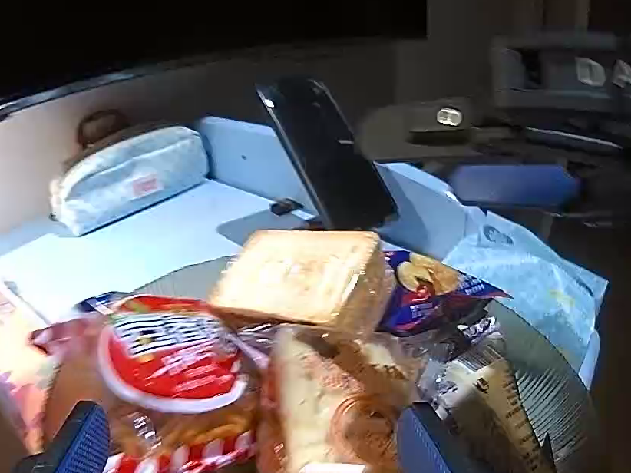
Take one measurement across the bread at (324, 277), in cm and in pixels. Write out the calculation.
Real size: about 8.0 cm
Endpoints: (231, 263), (392, 288)
Size in the image = sqrt((392 - 231)^2 + (288 - 263)^2) = 163 px
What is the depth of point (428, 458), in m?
0.092
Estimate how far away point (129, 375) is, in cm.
18.1
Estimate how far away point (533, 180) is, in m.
0.164
